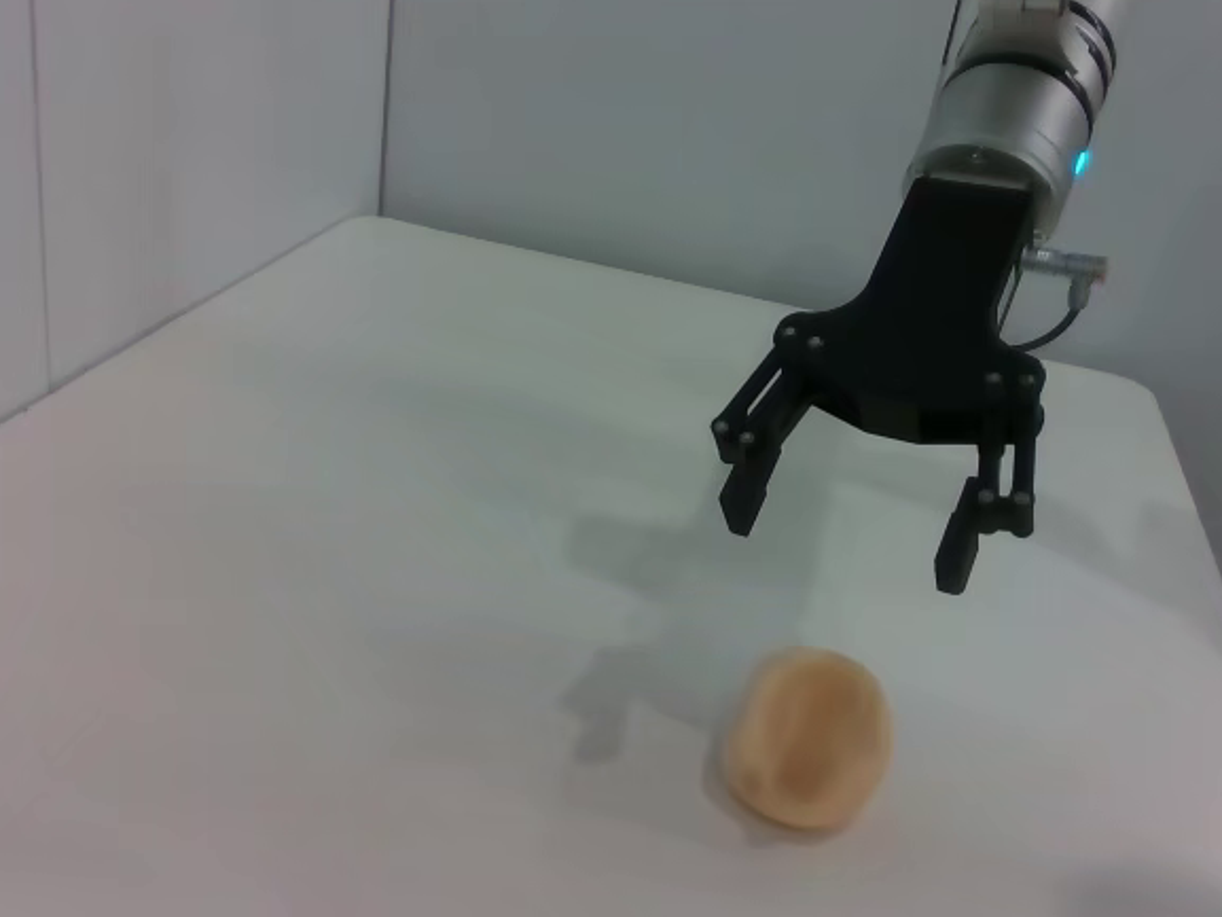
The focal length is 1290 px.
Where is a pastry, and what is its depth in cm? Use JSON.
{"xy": [807, 738], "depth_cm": 45.8}
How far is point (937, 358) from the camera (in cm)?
39.7
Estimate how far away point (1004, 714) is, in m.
0.522
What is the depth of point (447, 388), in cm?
70.9
